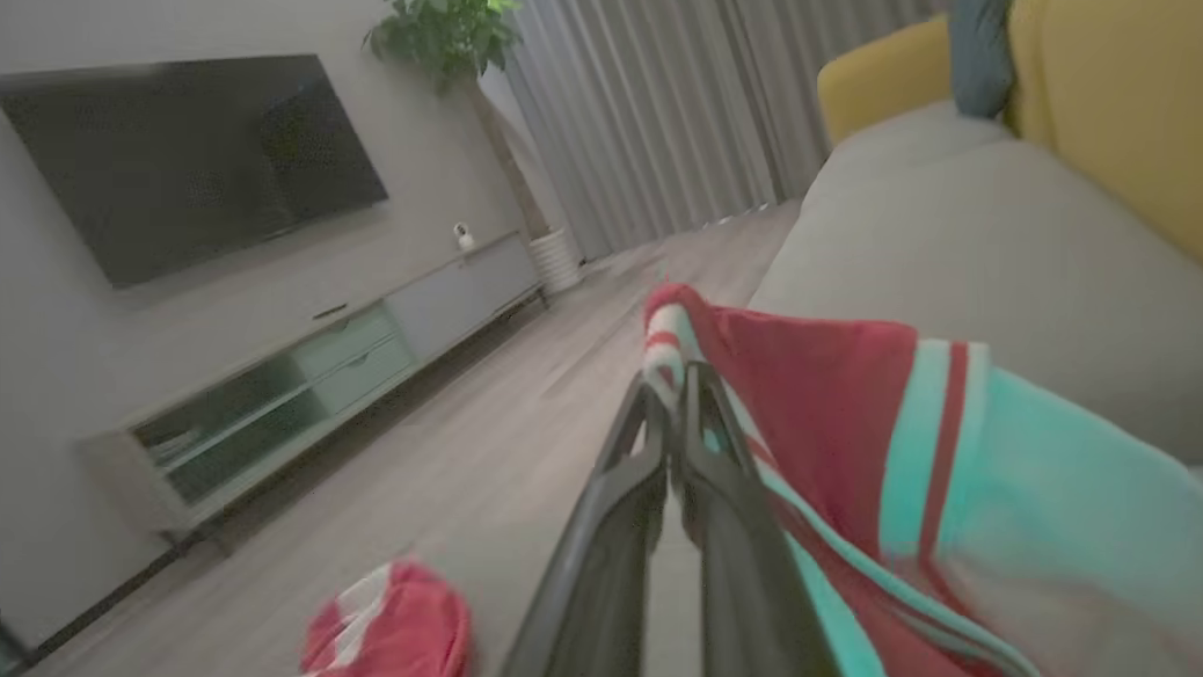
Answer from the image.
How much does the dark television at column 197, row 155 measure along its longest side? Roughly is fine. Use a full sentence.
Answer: The longest side of the dark television at column 197, row 155 is approximately 4 feet.
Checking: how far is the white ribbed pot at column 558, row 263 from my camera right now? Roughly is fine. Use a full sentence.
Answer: The white ribbed pot at column 558, row 263 sits 12 feet from the camera.
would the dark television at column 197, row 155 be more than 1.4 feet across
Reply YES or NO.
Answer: YES.
